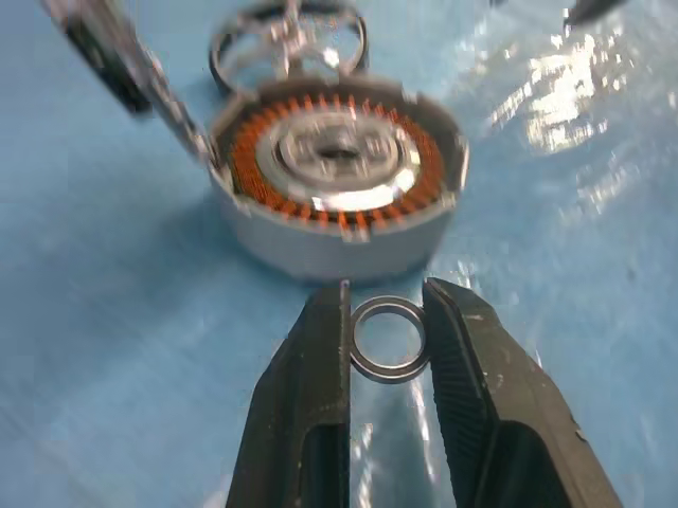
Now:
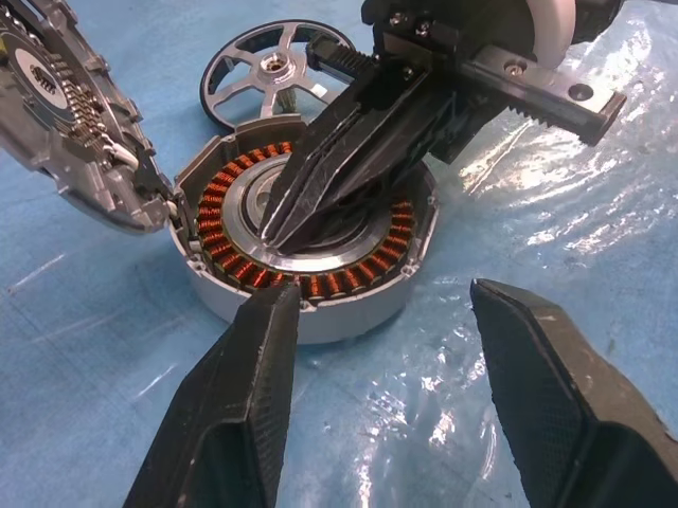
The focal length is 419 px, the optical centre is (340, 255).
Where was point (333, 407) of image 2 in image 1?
[384, 339]
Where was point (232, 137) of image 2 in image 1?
[257, 93]
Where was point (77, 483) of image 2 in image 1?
[138, 420]
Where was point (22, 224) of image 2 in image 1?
[39, 189]
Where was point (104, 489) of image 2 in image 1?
[167, 424]
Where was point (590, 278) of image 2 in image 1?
[603, 220]
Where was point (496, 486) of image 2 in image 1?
hidden
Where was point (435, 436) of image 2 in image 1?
hidden
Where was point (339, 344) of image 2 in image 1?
[380, 283]
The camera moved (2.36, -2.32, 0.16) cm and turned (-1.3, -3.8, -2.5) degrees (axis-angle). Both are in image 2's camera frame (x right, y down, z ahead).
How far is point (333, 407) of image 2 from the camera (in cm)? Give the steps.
Match in image 1: (384, 339)
Lens distortion: small
Corrected for the turn = (384, 339) rotated by (1.3, 3.8, 2.5) degrees = (409, 332)
Disparity in x = 409 - 333 = 76 px
Pixels from centre = 409 - 340 = 69 px
Depth = (focal length * move right - pixels from centre * move ahead) / disparity = (419 * 2.36 - 69 * 0.16) / 76 = (988.84 - 11.04) / 76 = 977.8 / 76 = 12.9 cm
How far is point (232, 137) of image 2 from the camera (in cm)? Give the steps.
Match in image 1: (257, 93)
Lens distortion: small
Corrected for the turn = (257, 93) rotated by (1.3, 3.8, 2.5) degrees = (292, 81)
Disparity in x = 292 - 232 = 60 px
Pixels from centre = 292 - 340 = -48 px
Depth = (focal length * move right - pixels from centre * move ahead) / disparity = (419 * 2.36 - (-48) * 0.16) / 60 = (988.84 - (-7.68)) / 60 = 996.52 / 60 = 16.6 cm
